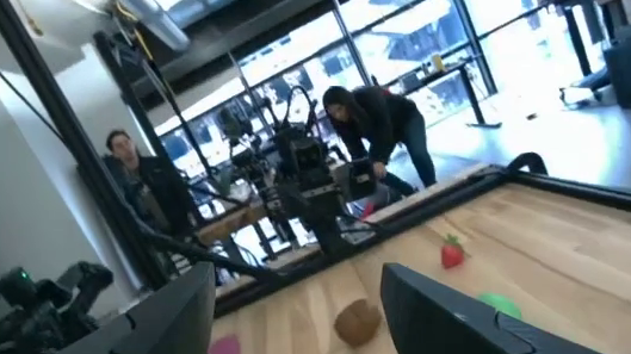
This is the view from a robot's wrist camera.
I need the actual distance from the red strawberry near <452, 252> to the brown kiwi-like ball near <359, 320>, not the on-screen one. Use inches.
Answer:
They're about 8 in apart.
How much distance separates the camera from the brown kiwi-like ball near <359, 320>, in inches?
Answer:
About 21 in from the camera.
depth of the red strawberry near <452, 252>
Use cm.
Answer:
Its depth is about 59 cm.
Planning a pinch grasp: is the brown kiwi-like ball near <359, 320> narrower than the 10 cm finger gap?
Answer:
Yes
